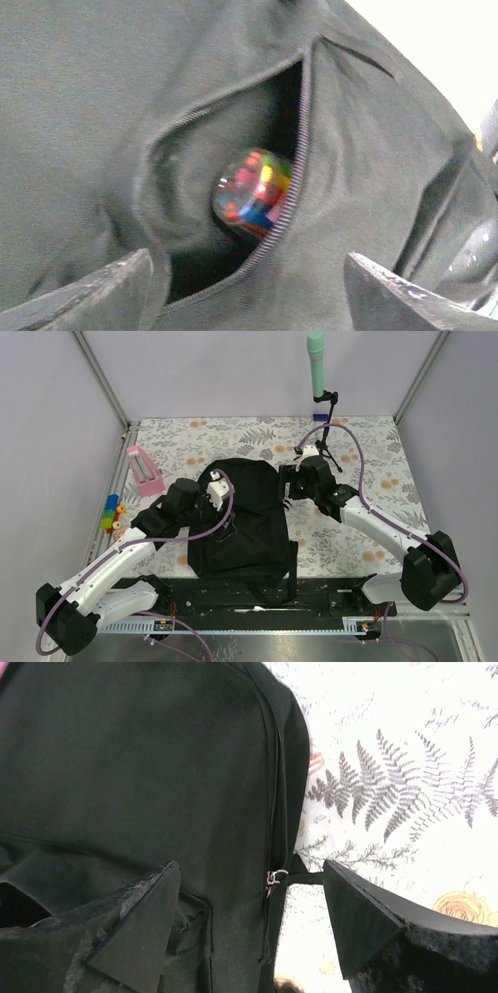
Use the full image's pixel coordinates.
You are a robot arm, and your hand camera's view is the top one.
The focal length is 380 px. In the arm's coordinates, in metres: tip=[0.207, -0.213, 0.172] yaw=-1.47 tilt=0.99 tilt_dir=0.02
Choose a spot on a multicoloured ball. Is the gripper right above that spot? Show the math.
Multicoloured ball: pixel (253, 193)
Spot straight below the gripper: (230, 260)
Offset right in the picture ≈ 0.009 m
Offset up in the picture ≈ 0.033 m
Picture right, in the arm's axes = (cos(yaw), sin(yaw)) = (cos(-1.47), sin(-1.47)) = (0.101, -0.995)
Picture up, in the arm's axes = (-sin(yaw), cos(yaw)) = (0.995, 0.101)
Move = offset right · picture right + offset up · picture up = 0.009 · (0.101, -0.995) + 0.033 · (0.995, 0.101) = (0.034, -0.006) m
Target = tip + move = (0.207, -0.213) + (0.034, -0.006) = (0.241, -0.219) m
Distance to move = √(0.034² + (-0.006)²) = 0.035 m
Lined up (within 0.02 m)? 0.035 ≥ 0.02, so no
